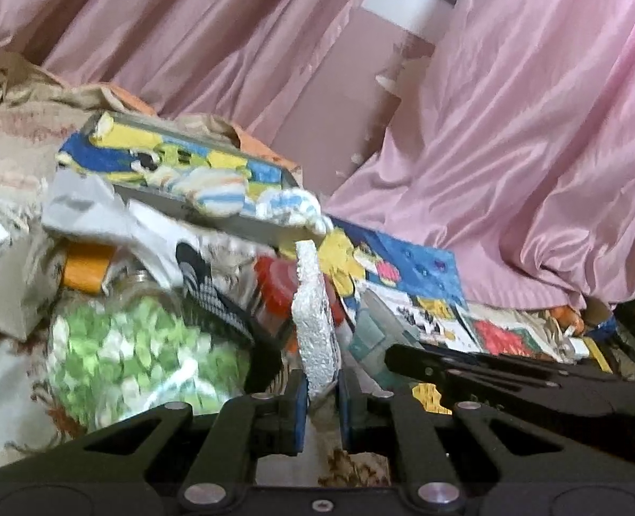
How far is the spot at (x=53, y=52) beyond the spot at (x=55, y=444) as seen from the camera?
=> 33.3 cm
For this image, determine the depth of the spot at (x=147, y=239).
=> 29.2 cm
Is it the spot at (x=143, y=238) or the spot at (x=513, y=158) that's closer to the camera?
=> The spot at (x=143, y=238)
